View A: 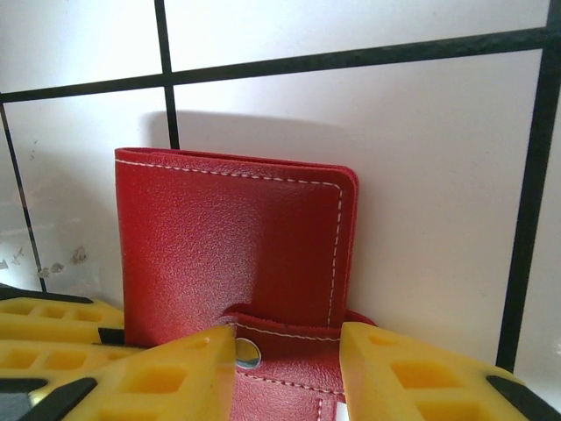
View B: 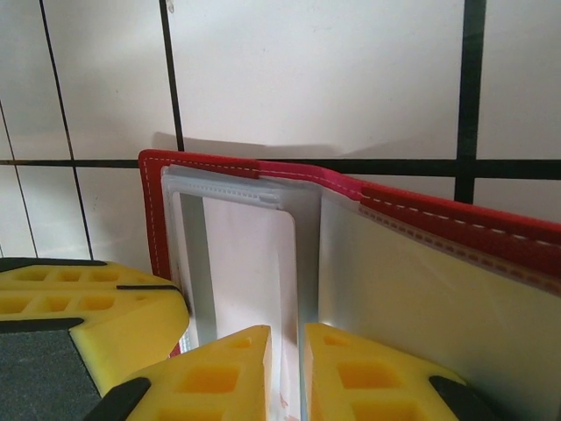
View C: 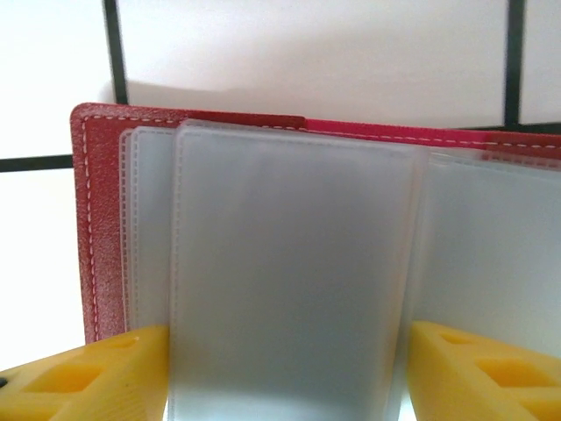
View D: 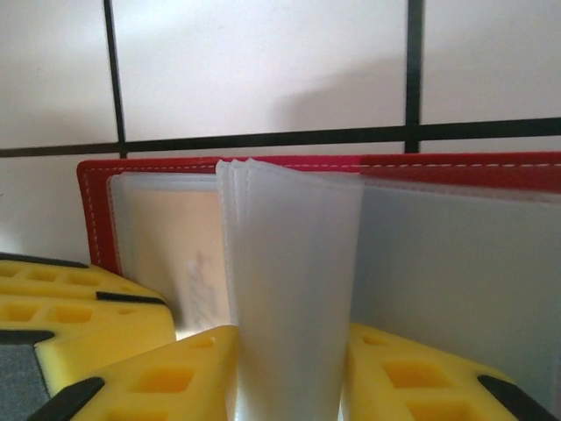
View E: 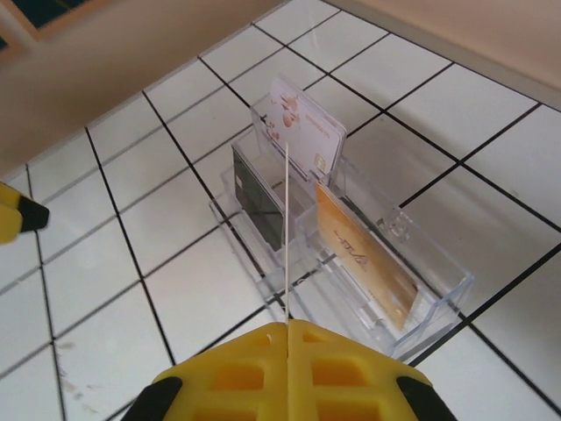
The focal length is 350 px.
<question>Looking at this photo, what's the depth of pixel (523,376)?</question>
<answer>About 21.4 cm</answer>
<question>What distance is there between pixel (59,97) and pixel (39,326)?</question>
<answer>About 36.1 cm</answer>
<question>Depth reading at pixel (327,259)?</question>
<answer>About 29.2 cm</answer>
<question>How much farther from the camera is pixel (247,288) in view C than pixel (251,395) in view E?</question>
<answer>2.5 cm</answer>
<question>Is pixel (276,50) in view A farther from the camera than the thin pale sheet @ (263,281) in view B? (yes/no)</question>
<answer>No</answer>
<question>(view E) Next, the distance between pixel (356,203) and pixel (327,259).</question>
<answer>About 7.6 cm</answer>
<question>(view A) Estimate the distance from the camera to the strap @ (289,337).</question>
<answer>About 9.3 cm</answer>
